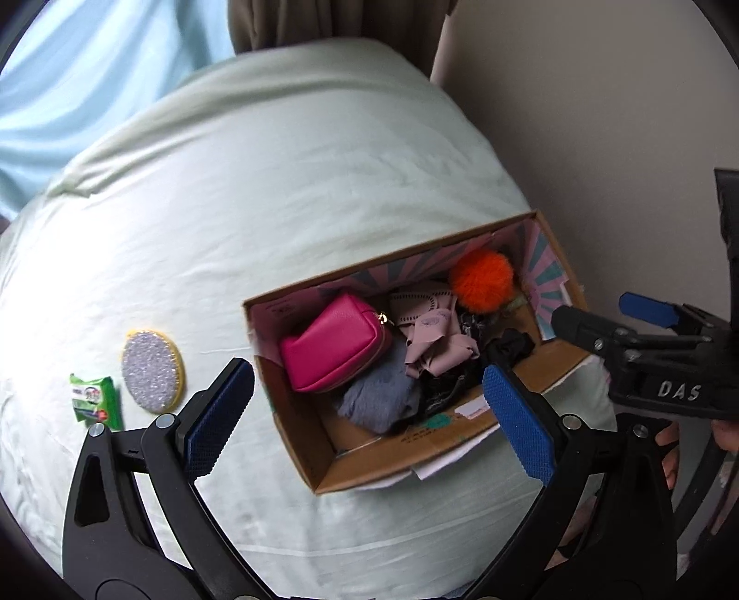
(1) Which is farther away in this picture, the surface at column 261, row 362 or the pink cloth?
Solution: pink cloth
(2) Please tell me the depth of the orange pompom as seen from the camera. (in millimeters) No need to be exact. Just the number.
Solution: 254
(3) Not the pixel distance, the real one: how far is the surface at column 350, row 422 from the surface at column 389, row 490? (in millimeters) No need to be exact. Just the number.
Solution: 88
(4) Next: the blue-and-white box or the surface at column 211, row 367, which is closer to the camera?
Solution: no blue-and-white box in view
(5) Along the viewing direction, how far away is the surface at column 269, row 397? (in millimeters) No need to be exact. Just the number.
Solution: 180
